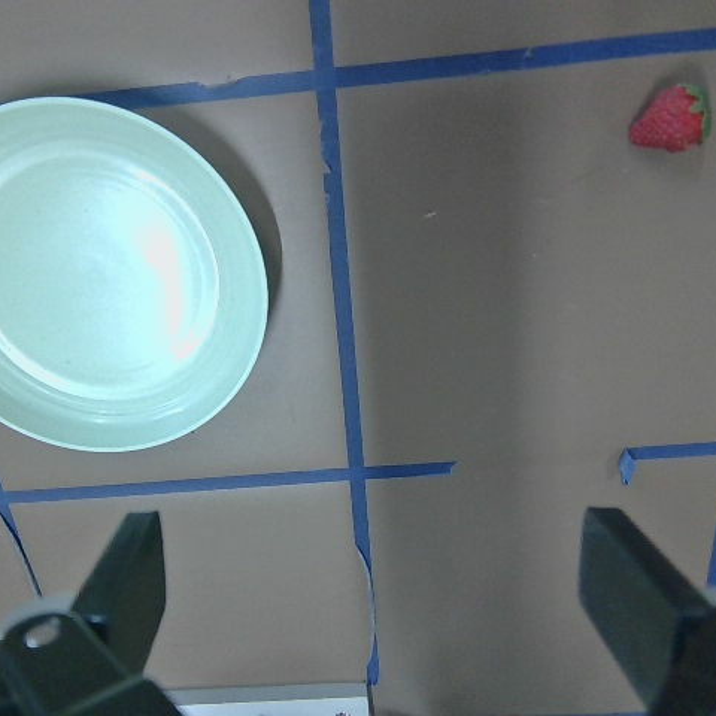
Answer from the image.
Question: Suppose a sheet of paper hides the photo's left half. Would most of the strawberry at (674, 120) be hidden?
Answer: no

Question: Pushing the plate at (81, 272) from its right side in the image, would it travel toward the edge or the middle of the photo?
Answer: the edge

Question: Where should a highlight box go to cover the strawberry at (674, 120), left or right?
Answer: right

